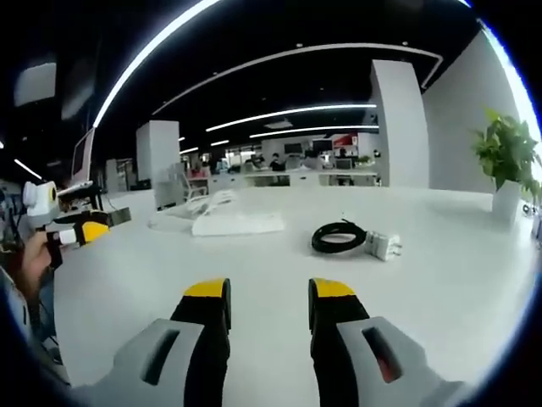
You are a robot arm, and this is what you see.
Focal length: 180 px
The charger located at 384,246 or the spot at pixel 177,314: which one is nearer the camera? The spot at pixel 177,314
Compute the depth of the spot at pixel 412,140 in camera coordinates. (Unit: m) 1.867 metres
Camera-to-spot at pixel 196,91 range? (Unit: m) 3.142 metres
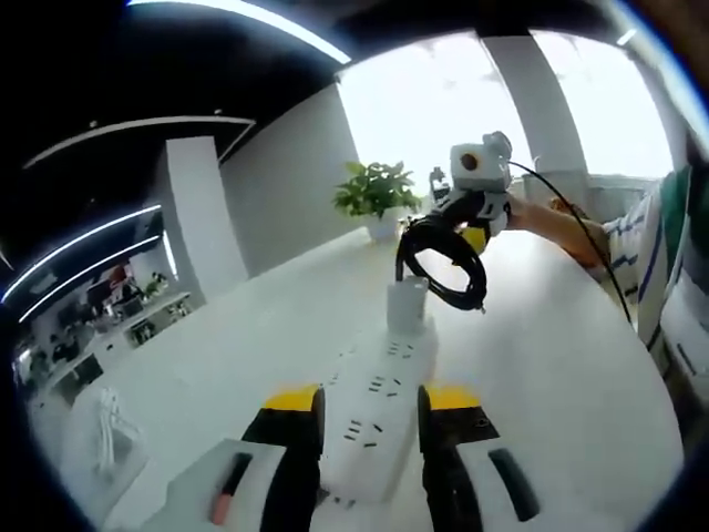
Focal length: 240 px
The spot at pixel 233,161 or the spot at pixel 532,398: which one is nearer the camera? The spot at pixel 532,398
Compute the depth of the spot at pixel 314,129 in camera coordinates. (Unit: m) 2.166 metres
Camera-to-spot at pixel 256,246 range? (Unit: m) 3.043 metres
